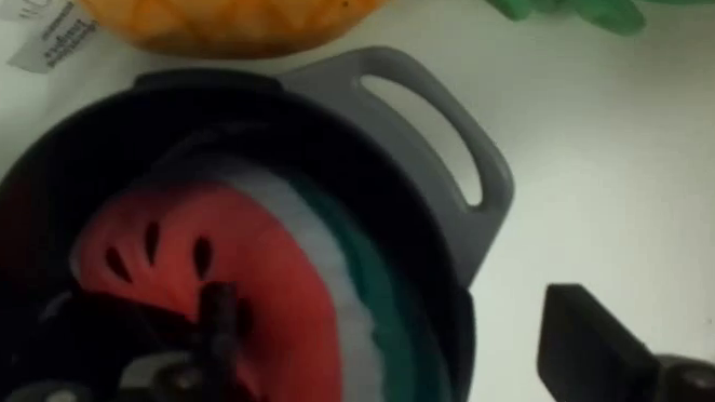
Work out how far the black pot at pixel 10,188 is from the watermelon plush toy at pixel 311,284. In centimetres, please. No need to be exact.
Around 7 centimetres

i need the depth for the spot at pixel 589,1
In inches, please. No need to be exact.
Around 8 inches

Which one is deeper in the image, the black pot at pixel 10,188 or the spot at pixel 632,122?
The spot at pixel 632,122

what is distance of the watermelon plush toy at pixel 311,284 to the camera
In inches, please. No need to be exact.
Around 6 inches

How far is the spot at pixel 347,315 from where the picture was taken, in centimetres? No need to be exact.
Around 16 centimetres

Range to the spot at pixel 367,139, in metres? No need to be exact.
Around 0.17 metres

